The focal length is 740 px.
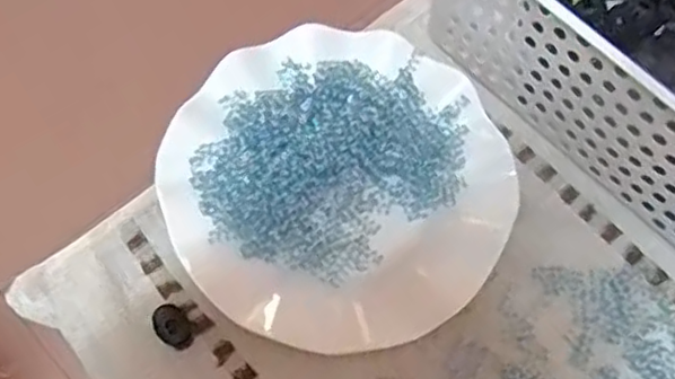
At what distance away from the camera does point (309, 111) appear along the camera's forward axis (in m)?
0.400

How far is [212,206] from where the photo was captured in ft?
1.289

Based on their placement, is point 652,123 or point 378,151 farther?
point 378,151

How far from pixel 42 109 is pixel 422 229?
1598 millimetres

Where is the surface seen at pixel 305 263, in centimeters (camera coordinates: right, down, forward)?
(-1.7, 4.0, 39.7)

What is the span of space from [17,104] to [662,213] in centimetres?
165.9

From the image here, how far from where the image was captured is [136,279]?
0.392 m

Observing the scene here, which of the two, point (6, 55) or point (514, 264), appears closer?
point (514, 264)

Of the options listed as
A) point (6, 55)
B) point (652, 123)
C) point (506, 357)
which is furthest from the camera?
point (6, 55)

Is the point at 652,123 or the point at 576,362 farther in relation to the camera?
the point at 576,362

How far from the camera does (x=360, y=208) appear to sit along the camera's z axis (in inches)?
16.03

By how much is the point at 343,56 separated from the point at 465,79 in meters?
0.072

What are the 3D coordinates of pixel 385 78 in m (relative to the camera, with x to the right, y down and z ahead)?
(0.028, -0.064, 0.428)

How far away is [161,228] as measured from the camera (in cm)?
40.3

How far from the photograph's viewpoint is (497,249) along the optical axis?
38.6 cm

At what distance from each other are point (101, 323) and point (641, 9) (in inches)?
14.60

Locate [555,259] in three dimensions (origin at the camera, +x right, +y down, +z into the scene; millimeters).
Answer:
(122, 39, 410)

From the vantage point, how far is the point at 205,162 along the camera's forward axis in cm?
40.3

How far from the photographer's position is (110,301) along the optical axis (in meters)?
0.386

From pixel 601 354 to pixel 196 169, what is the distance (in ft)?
0.781

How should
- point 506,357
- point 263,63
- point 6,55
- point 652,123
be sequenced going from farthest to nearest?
point 6,55
point 263,63
point 506,357
point 652,123

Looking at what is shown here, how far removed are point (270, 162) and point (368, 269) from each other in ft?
0.256

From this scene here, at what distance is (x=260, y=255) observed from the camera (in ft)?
1.288
